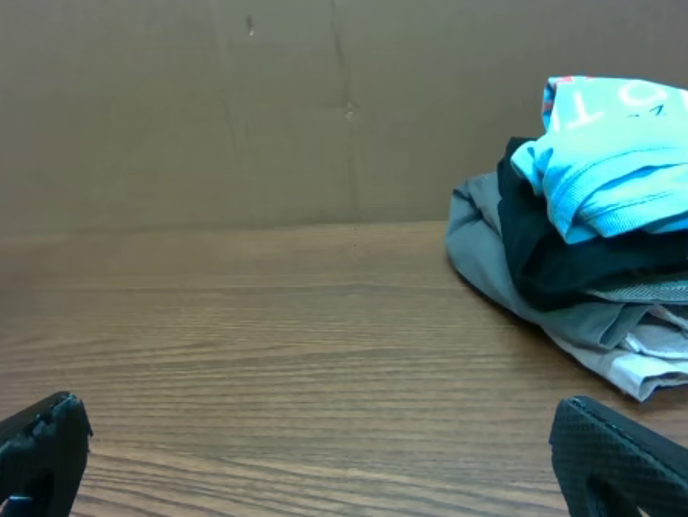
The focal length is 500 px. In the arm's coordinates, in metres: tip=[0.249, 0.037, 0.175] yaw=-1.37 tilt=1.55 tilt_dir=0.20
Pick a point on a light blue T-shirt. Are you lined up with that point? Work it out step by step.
Light blue T-shirt: pixel (651, 158)
Going straight down, the gripper lands: below the picture
Error right in the picture ≈ 0.211 m
Error up in the picture ≈ 0.245 m
Picture right, in the arm's axes = (cos(yaw), sin(yaw)) = (cos(-1.37), sin(-1.37)) = (0.199, -0.980)
Picture up, in the arm's axes = (-sin(yaw), cos(yaw)) = (0.980, 0.199)
Move = error right × picture right + error up × picture up = 0.211 × (0.199, -0.980) + 0.245 × (0.980, 0.199) = (0.282, -0.158) m
Target = tip + move = (0.249, 0.037) + (0.282, -0.158) = (0.531, -0.121) m
Distance to move = √(0.282² + (-0.158)²) = 0.323 m
Lined up (within 0.02 m)? 0.323 ≥ 0.02, so no
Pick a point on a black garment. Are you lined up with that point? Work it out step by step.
Black garment: pixel (560, 269)
Going straight down, the gripper lands: below the picture
Error right in the picture ≈ 0.148 m
Error up in the picture ≈ 0.222 m
Picture right, in the arm's axes = (cos(yaw), sin(yaw)) = (cos(-1.37), sin(-1.37)) = (0.199, -0.980)
Picture up, in the arm's axes = (-sin(yaw), cos(yaw)) = (0.980, 0.199)
Move = error right × picture right + error up × picture up = 0.148 × (0.199, -0.980) + 0.222 × (0.980, 0.199) = (0.247, -0.101) m
Target = tip + move = (0.249, 0.037) + (0.247, -0.101) = (0.496, -0.064) m
Distance to move = √(0.247² + (-0.101)²) = 0.267 m
Lined up (within 0.02 m)? 0.267 ≥ 0.02, so no
